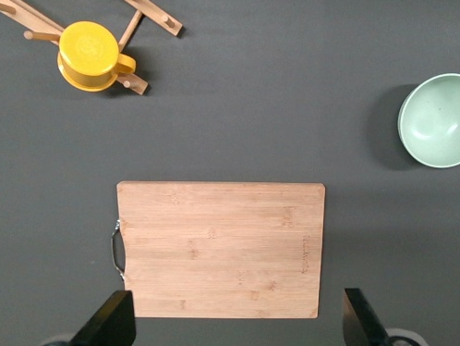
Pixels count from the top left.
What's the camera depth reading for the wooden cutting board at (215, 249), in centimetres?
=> 59.1
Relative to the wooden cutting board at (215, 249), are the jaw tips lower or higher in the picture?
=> lower
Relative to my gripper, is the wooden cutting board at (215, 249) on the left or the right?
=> left
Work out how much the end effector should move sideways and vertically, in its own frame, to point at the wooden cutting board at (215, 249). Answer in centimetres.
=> left: 6.7, down: 9.4
